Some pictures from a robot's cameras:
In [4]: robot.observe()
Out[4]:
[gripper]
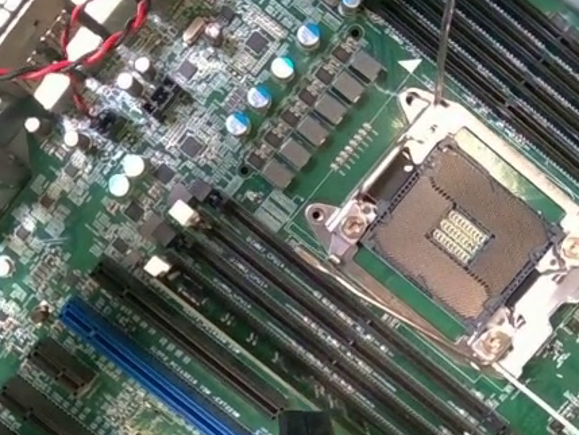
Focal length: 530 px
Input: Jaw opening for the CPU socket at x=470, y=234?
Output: 59 mm
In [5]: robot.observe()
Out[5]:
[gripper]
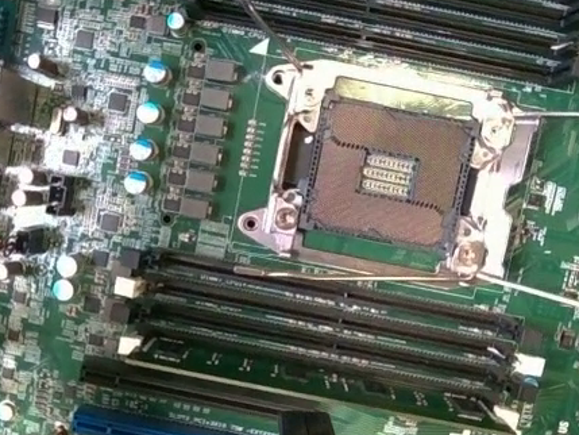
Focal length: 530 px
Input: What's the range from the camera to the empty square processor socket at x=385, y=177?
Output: 204 mm
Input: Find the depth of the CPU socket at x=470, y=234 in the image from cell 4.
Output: 205 mm
